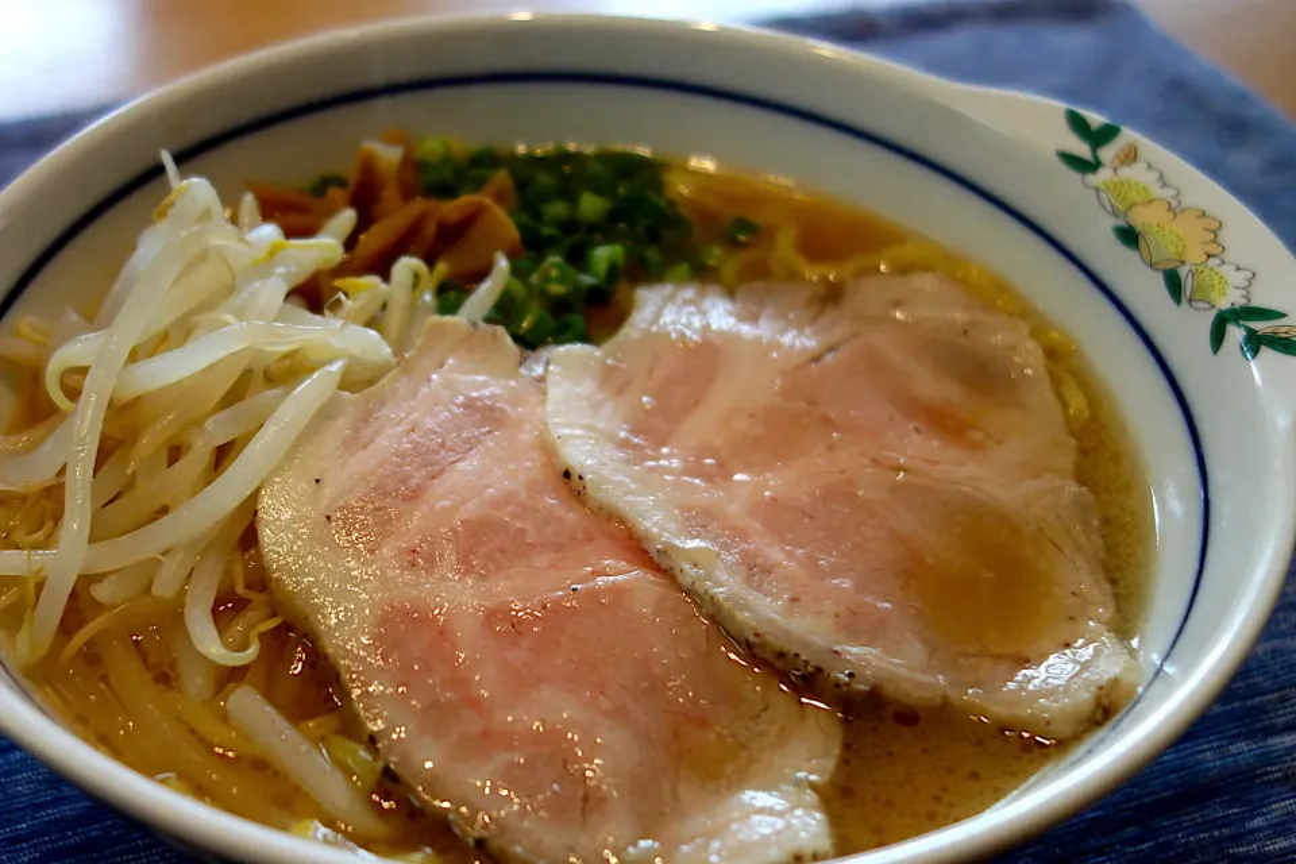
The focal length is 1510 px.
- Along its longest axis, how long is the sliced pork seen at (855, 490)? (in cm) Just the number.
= 9.0
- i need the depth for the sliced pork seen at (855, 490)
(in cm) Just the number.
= 20.7
